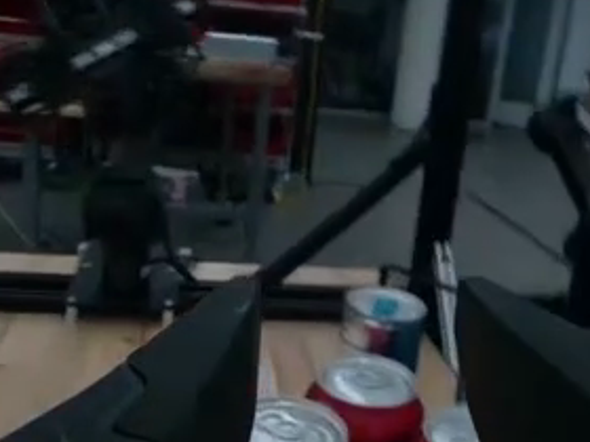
Say the depth of pixel x=68, y=211. Report lengths in m. Roughly is fine. 3.4m
the camera and pixel x=536, y=26 less than 9m apart? yes
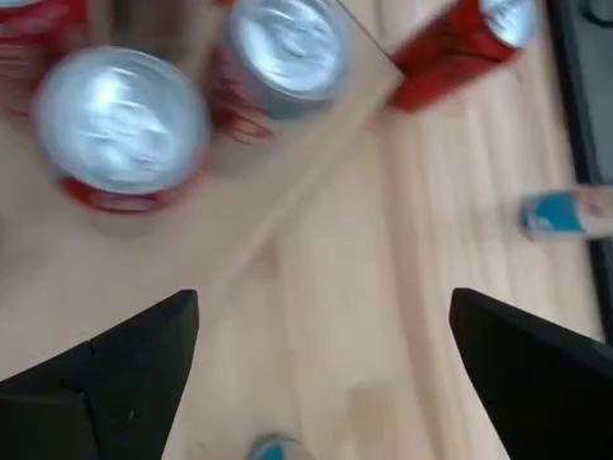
Say the depth of pixel x=577, y=37. Report lengths in m. Roughly is fine. 0.5m
the camera and pixel x=547, y=74 less than 0.7m apart? yes
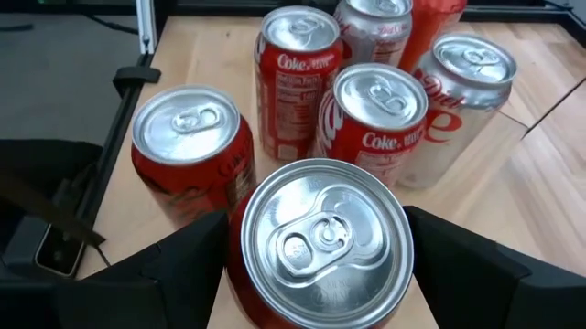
Say the depth of pixel x=248, y=220. Report lengths in m. Roughly is fine. 0.1m
the camera and pixel x=415, y=186 less than 0.6m apart? yes
